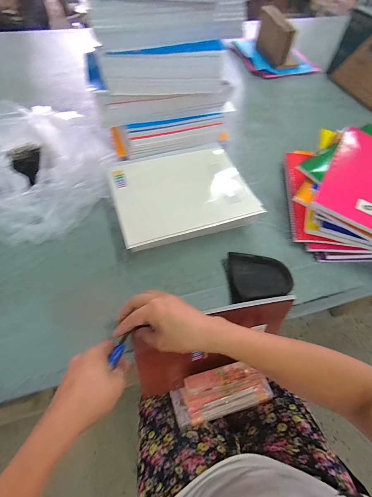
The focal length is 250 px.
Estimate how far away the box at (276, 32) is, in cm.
90.4
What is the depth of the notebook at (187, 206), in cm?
47.9
